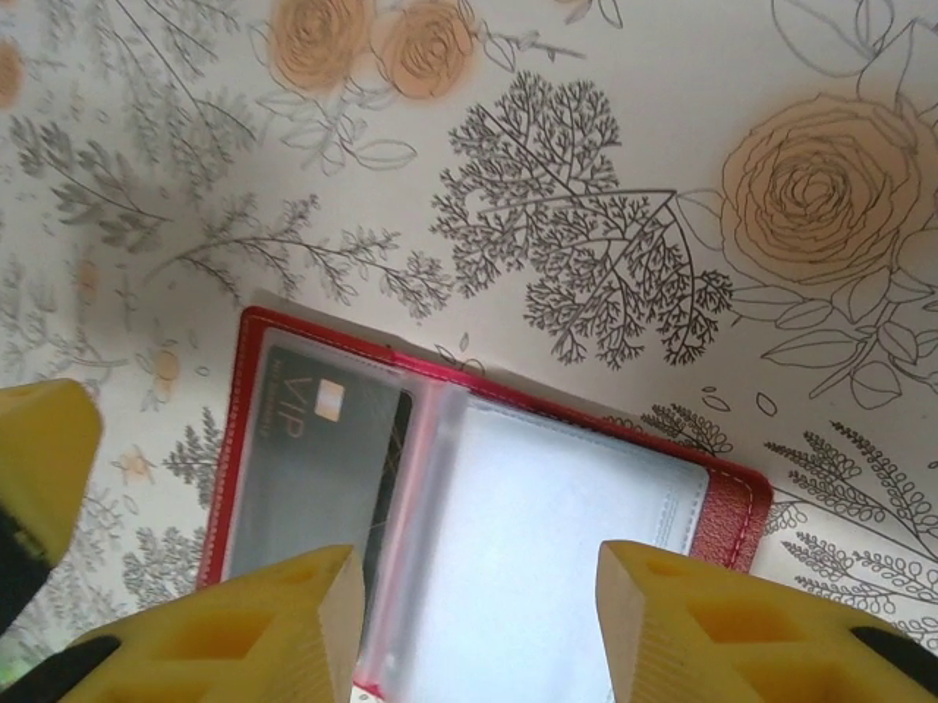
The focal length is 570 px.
Prompt: Which direction in the image should the grey vip card @ 320,431 move to be in line with the gripper? Select right or left.
[A] right [B] left
Response: [A]

Prompt: Which side of the image would the grey vip card @ 320,431 move toward on its way to the card holder @ 477,491, the left or the right?
[A] left [B] right
Response: [B]

